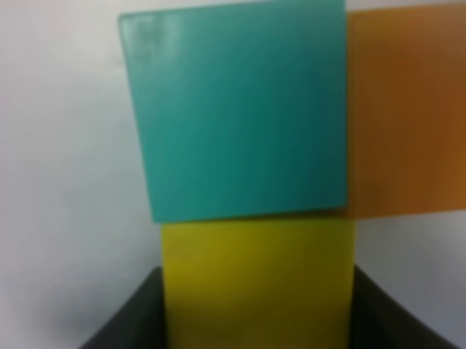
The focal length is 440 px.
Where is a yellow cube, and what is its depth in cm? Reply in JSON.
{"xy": [258, 280], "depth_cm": 9.7}
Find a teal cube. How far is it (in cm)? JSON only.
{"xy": [240, 108], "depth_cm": 8.4}
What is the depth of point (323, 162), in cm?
8.7
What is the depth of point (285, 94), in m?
0.083
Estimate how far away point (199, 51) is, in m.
0.080
